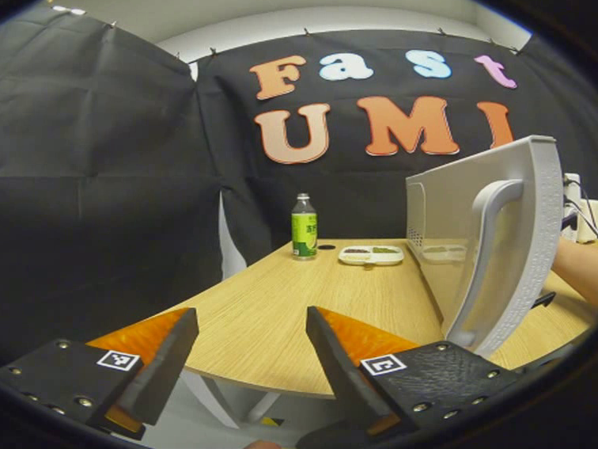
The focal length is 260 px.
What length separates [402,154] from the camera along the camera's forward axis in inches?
32.79

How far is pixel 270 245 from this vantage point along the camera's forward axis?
1177mm

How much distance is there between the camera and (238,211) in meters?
1.117

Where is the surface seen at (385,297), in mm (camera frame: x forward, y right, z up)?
(394, 150, -138)

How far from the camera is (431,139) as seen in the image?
78.3 cm

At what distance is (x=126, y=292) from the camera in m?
0.615

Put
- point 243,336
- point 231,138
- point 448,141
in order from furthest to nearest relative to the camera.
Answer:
point 231,138 > point 448,141 > point 243,336

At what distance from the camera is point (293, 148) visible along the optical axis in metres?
0.962

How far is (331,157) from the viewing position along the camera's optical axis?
36.12 inches

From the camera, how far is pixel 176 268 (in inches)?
33.27

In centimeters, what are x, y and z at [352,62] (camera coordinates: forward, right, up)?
(83.1, 26.1, 74.5)

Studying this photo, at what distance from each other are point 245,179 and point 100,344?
1085mm

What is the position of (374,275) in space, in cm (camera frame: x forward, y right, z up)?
(51.5, 16.4, -12.2)

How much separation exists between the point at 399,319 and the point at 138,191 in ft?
2.608

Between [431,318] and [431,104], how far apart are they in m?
0.847

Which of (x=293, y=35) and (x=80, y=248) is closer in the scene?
(x=80, y=248)

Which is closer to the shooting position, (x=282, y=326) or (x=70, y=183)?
(x=282, y=326)

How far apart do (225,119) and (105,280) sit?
3.038 ft

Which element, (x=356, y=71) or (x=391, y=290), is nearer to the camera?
(x=391, y=290)

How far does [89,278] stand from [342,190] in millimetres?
897

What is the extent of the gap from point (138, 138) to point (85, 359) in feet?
2.850

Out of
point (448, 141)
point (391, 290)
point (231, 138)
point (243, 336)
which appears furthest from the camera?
point (231, 138)

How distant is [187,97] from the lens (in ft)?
3.156
